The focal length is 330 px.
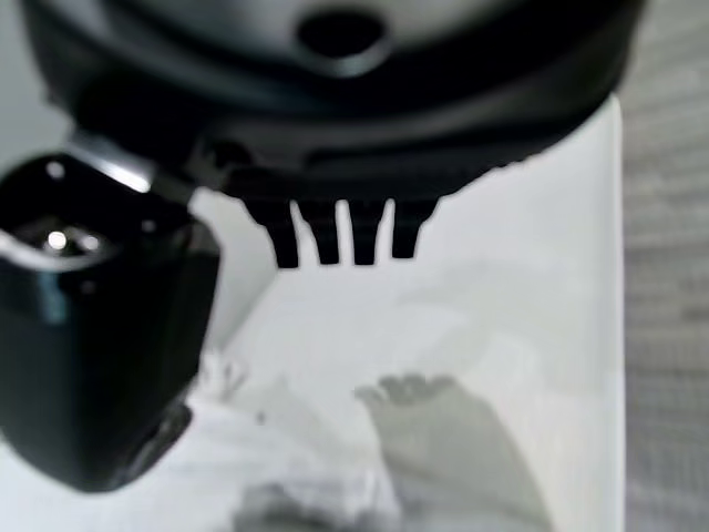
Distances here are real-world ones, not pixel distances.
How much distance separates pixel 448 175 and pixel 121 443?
9.5 centimetres

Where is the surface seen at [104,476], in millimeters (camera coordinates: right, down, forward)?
(-60, 48, 80)

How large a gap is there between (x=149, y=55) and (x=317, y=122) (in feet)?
0.075

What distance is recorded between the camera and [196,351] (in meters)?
0.087

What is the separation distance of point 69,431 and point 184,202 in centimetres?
5.6

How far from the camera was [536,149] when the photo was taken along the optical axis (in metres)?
0.059

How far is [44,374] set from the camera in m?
0.064

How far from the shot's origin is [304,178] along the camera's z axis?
0.068 metres

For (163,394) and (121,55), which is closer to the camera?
(121,55)

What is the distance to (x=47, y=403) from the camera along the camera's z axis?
6.7cm

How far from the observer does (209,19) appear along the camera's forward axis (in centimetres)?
4.0

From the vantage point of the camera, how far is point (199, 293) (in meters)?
0.071

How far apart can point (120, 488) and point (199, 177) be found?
0.273ft

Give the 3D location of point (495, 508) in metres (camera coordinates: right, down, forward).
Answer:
(0.083, 0.134, 0.194)

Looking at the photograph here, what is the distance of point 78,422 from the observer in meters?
0.070

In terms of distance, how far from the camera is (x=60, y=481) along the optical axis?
0.265 feet

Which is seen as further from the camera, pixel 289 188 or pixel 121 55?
pixel 289 188

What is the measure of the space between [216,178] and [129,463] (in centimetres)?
7.4

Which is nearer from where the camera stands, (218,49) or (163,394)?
(218,49)

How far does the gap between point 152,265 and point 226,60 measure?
0.034m

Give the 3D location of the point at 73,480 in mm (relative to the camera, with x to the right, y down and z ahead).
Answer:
(-67, 48, 79)
